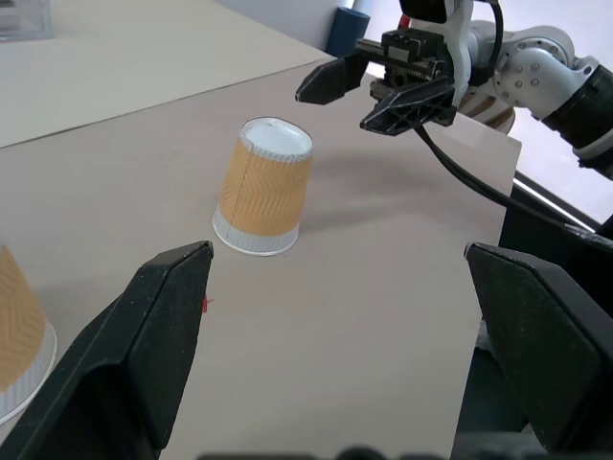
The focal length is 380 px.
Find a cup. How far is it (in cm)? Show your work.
Position in the image: (259, 213)
Opposite edges: (246, 253), (288, 122)
Size in the image = sqrt((288 - 246)^2 + (253 - 122)^2) = 138 px
Physical size: about 10.1 cm
Distance = focal length * physical size / size in the image = 380 * 10.1 / 138 = 27.8 cm
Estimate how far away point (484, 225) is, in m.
0.396
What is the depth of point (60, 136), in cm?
32.8
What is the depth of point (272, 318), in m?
0.250
